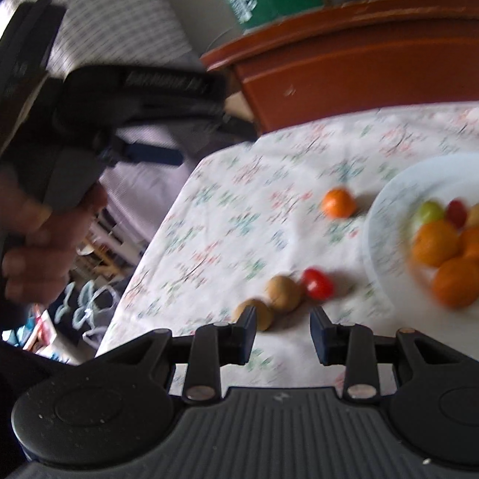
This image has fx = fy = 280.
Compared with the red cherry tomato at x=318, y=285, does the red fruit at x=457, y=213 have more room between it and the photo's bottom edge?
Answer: yes
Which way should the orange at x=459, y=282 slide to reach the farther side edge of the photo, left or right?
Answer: left
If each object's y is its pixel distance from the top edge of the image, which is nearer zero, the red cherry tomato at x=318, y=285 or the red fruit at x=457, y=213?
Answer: the red fruit
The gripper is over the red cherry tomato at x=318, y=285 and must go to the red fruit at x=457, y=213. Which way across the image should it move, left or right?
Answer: right
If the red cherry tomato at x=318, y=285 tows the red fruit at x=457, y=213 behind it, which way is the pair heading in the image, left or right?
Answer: left
